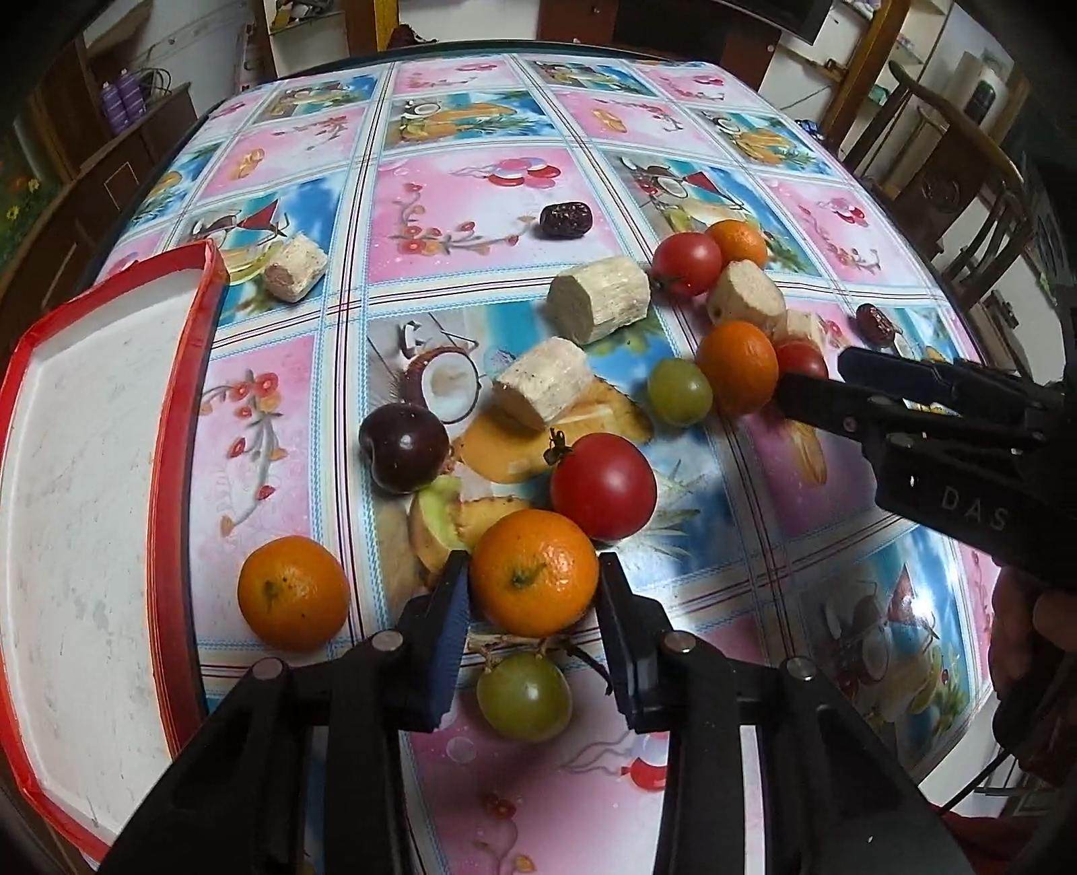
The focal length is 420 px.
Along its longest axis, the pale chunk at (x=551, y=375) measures 0.03 metres.
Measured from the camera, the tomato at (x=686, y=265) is 0.15 metres away.
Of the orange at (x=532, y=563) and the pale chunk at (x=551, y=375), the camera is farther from the pale chunk.
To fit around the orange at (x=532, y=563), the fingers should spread 0.03 metres.
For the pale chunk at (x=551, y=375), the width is 0.02 metres.
